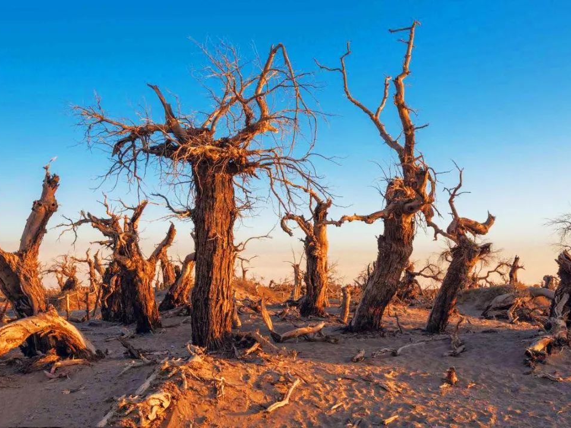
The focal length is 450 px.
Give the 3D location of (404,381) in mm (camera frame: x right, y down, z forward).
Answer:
(2034, 2863, 7688)

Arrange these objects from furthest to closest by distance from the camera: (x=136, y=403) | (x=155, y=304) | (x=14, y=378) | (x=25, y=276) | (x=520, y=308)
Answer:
(x=520, y=308) → (x=155, y=304) → (x=25, y=276) → (x=14, y=378) → (x=136, y=403)

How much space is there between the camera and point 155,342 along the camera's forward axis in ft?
35.1

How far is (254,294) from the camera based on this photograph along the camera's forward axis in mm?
20544

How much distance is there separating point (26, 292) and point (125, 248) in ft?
10.2

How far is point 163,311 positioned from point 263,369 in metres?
8.18

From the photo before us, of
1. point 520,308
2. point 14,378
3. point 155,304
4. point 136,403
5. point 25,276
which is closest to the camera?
point 136,403

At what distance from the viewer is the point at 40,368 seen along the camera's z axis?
772cm

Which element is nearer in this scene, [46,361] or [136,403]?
[136,403]

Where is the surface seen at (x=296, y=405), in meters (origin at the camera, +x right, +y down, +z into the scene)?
(0.16, 2.74, 6.49)

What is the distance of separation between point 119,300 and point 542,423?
37.9 ft

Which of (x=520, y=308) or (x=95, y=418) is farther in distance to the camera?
(x=520, y=308)

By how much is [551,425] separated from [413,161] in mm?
6046

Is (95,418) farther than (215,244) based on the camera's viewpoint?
No

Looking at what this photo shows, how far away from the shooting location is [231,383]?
22.4 feet

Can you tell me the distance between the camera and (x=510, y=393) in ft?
24.4

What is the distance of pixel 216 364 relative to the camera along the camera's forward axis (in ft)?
24.2

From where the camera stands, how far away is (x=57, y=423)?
6.00 m

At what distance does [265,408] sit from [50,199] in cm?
658

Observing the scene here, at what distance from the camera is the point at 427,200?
10.1 metres

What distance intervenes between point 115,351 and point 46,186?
12.6ft

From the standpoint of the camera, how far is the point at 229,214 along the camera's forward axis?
8.45 m

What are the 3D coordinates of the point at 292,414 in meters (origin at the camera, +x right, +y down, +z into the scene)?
(0.10, 2.77, 6.28)
